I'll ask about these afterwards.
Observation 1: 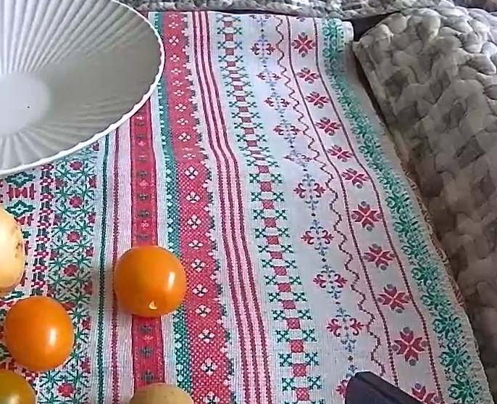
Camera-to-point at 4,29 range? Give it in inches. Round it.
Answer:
approx. 14 inches
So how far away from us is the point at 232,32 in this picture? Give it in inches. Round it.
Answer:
approx. 16 inches
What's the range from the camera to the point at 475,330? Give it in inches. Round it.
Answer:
approx. 11 inches
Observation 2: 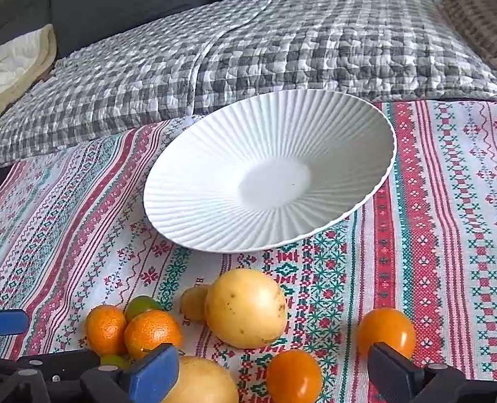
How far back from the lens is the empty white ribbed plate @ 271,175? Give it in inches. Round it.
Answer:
approx. 13 inches
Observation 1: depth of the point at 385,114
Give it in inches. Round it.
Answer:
approx. 15 inches
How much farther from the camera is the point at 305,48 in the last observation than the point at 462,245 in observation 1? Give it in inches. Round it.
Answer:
4 inches
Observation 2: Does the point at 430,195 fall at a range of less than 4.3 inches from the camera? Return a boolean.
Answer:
false
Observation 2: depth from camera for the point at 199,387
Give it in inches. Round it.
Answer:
approx. 7 inches
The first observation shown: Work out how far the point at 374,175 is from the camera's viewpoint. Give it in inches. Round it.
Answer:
approx. 13 inches
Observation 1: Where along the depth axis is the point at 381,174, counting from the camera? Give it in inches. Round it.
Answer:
approx. 13 inches
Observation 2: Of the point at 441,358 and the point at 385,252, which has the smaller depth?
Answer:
the point at 441,358
